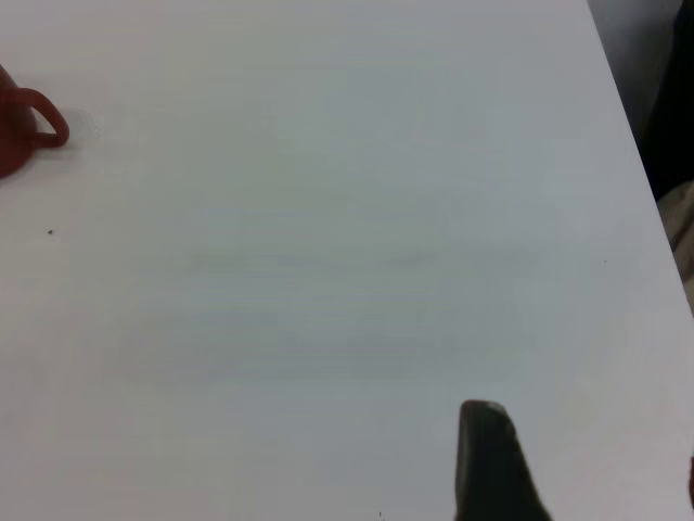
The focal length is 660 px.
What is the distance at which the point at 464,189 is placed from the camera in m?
0.53

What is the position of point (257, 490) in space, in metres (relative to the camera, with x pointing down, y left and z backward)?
(0.140, 0.052, -0.416)

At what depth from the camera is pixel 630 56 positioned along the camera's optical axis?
1053 millimetres

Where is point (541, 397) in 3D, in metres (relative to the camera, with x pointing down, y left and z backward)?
(0.088, -0.134, -0.443)

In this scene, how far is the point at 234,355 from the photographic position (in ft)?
1.52

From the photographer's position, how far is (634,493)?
1.350 ft

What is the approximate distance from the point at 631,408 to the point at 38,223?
456 millimetres

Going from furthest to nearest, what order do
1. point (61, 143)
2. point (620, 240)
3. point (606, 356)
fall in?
point (61, 143) > point (620, 240) > point (606, 356)

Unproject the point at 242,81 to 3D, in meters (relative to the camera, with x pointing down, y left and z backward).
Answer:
(-0.167, 0.089, -0.600)

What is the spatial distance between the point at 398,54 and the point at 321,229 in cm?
20.5

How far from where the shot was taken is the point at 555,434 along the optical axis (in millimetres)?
430

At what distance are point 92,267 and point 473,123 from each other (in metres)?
0.33

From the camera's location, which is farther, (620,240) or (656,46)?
(656,46)

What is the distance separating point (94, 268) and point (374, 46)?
1.060 feet

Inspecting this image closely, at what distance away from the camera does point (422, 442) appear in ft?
1.41

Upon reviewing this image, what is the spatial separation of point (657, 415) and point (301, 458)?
23.4cm

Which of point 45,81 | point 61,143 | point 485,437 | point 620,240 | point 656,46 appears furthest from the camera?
point 656,46

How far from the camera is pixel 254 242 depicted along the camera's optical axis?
51.0cm

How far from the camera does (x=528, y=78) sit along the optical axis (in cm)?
59.5

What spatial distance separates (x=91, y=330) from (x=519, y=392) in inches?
11.90

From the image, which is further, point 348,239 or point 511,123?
point 511,123

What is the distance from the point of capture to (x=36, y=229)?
20.51 inches

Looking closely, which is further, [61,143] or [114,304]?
[61,143]
